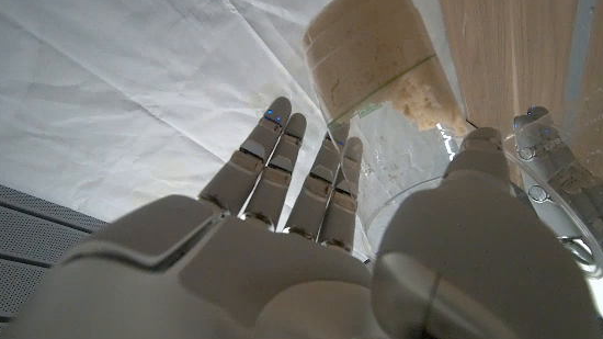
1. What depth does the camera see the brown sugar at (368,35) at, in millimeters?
The depth is 103 millimeters.
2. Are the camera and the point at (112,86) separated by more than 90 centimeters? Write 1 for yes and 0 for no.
0
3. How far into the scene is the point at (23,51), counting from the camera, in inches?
Estimated at 15.2 inches.
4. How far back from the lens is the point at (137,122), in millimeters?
Somewhere near 482 millimeters.
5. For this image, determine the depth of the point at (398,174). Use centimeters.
The point at (398,174) sits about 10.7 centimeters away.
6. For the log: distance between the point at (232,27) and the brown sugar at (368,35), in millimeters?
Around 396 millimeters, point to point.
